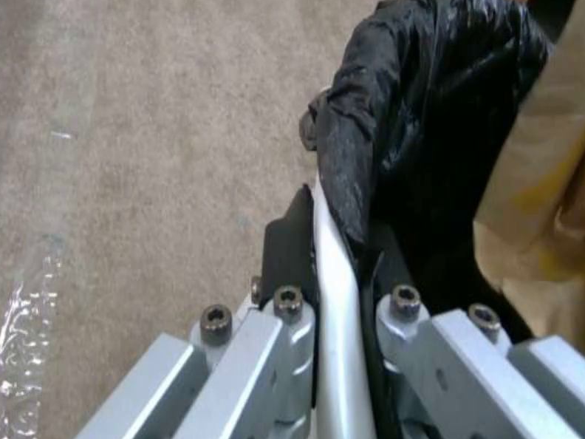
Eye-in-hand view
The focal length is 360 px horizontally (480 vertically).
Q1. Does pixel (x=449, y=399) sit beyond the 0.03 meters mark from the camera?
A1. yes

